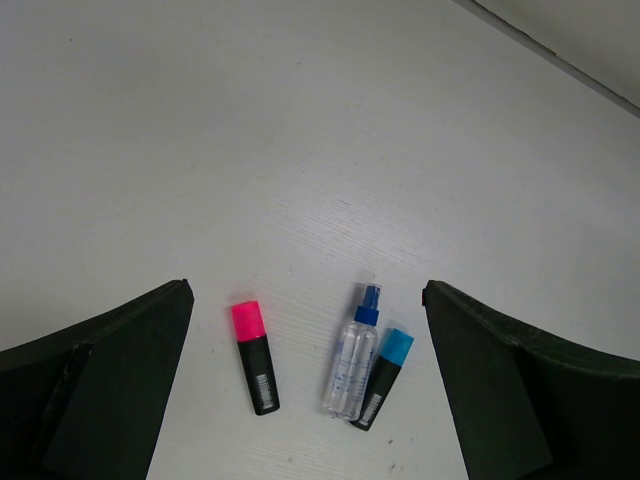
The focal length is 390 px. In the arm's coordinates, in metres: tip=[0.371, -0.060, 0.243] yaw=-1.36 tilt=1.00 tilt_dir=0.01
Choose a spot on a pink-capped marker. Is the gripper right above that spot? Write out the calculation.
Pink-capped marker: pixel (255, 361)
Where the gripper would land: (245, 281)
Error right in the picture ≈ 0.008 m
Error up in the picture ≈ -0.072 m
Picture right, in the arm's axes = (cos(yaw), sin(yaw)) = (cos(-1.36), sin(-1.36)) = (0.209, -0.978)
Picture up, in the arm's axes = (-sin(yaw), cos(yaw)) = (0.978, 0.209)
Move = error right × picture right + error up × picture up = 0.008 × (0.209, -0.978) + (-0.072) × (0.978, 0.209) = (-0.069, -0.023) m
Goal = tip + move = (0.371, -0.060) + (-0.069, -0.023) = (0.302, -0.083) m
Length of the move = √((-0.069)² + (-0.023)²) = 0.073 m
Lined up (within 0.02 m)? 0.073 ≥ 0.02, so no
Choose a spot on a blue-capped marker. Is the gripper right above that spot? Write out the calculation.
Blue-capped marker: pixel (385, 375)
Where the gripper would land: (245, 281)
Error right in the picture ≈ 0.139 m
Error up in the picture ≈ -0.095 m
Picture right, in the arm's axes = (cos(yaw), sin(yaw)) = (cos(-1.36), sin(-1.36)) = (0.209, -0.978)
Picture up, in the arm's axes = (-sin(yaw), cos(yaw)) = (0.978, 0.209)
Move = error right × picture right + error up × picture up = 0.139 × (0.209, -0.978) + (-0.095) × (0.978, 0.209) = (-0.064, -0.156) m
Goal = tip + move = (0.371, -0.060) + (-0.064, -0.156) = (0.307, -0.216) m
Length of the move = √((-0.064)² + (-0.156)²) = 0.169 m
Lined up (within 0.02 m)? 0.169 ≥ 0.02, so no
